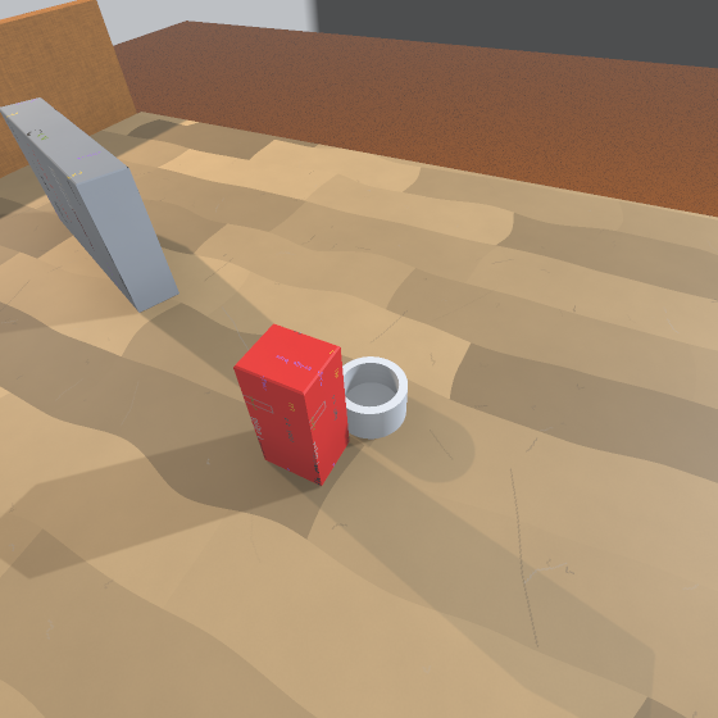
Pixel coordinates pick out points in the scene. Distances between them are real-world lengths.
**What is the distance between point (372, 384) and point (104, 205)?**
0.192 metres

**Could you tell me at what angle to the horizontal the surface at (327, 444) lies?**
90°

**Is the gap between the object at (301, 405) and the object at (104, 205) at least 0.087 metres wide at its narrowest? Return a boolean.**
true

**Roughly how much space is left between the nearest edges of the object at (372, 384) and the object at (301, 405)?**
0.005 metres

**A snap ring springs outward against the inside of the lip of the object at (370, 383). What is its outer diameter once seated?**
0.031 metres

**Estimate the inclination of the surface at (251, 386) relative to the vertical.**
0°

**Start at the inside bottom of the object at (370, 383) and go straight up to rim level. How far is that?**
0.017 metres

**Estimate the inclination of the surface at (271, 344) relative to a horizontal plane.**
0°

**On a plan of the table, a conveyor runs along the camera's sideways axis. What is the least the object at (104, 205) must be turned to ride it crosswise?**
39°

